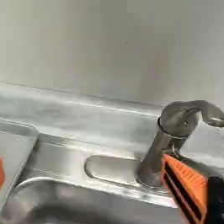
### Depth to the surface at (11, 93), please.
Approx. 42.0 centimeters

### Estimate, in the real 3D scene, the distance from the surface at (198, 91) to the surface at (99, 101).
Approx. 18.3 centimeters

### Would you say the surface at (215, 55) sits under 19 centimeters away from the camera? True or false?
False

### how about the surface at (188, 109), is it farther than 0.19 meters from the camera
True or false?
True

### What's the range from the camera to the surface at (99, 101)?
Approx. 42.3 centimeters

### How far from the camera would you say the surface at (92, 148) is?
Approx. 44.6 centimeters

